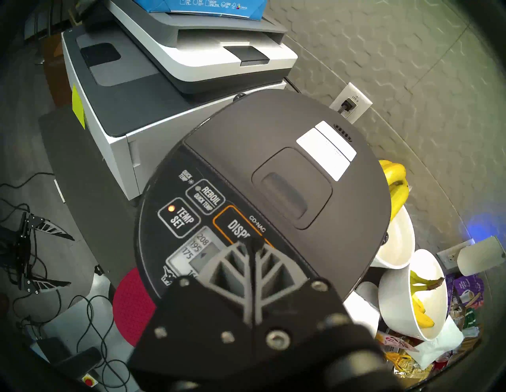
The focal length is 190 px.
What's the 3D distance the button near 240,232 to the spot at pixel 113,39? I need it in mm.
475mm.
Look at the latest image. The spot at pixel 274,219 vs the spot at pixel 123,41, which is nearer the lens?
The spot at pixel 274,219.
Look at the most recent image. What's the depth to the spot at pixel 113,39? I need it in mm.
315mm.
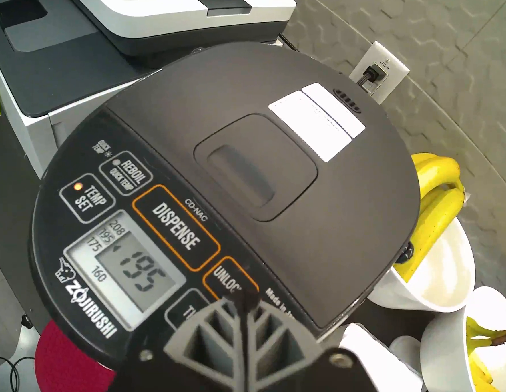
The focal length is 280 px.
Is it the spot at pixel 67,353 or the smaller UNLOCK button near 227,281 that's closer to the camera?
The smaller UNLOCK button near 227,281.
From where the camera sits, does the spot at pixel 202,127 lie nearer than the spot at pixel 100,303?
No.
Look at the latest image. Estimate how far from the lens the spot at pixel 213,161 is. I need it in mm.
147mm.
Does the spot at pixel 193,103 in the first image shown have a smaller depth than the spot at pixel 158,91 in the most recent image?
No.
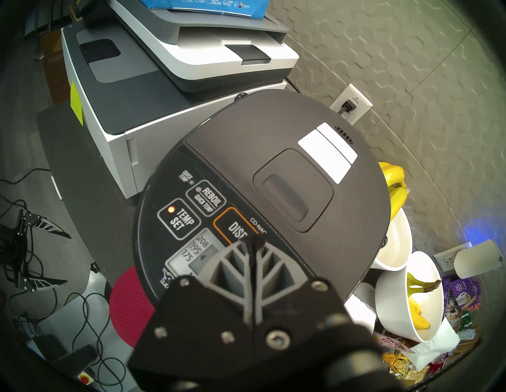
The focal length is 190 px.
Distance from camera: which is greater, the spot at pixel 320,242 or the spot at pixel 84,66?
The spot at pixel 84,66.
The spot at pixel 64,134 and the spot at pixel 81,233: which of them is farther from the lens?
The spot at pixel 64,134.
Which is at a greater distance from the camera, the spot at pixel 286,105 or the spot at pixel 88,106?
The spot at pixel 88,106.
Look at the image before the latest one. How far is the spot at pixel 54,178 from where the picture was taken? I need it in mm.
120mm.
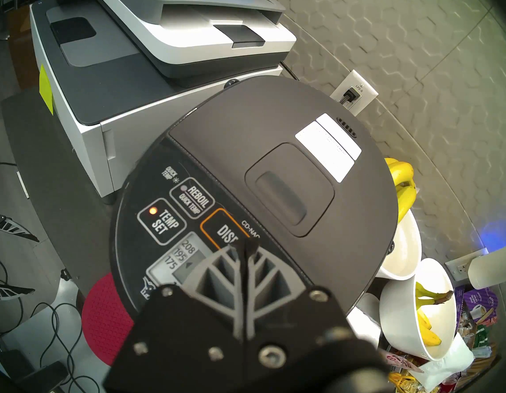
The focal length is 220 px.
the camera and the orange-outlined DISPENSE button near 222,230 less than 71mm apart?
No.
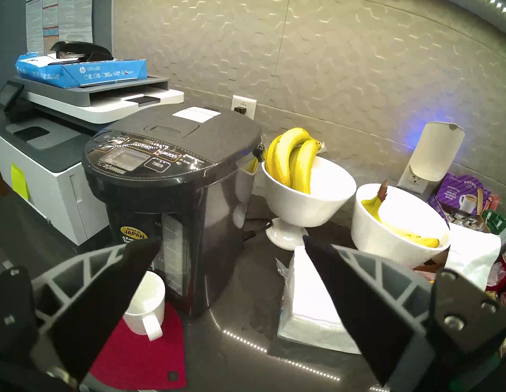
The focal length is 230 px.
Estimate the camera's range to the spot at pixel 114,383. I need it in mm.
289mm.
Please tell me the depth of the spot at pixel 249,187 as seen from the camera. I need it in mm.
378mm.
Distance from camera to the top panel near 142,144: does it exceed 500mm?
No.
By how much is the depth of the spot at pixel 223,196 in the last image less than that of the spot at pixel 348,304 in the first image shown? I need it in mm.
93mm.
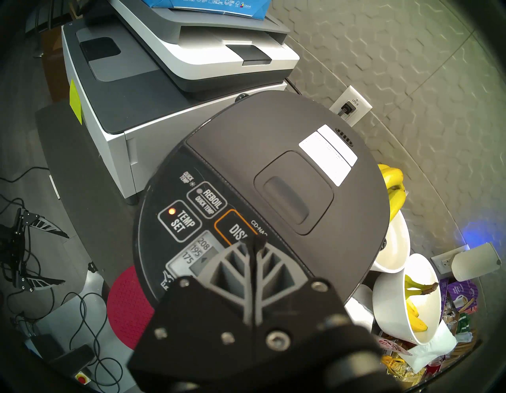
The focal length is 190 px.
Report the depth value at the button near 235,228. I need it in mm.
120mm.
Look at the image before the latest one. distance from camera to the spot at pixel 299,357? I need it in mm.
394mm.
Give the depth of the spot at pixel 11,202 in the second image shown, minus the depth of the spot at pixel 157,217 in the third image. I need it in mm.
280mm.
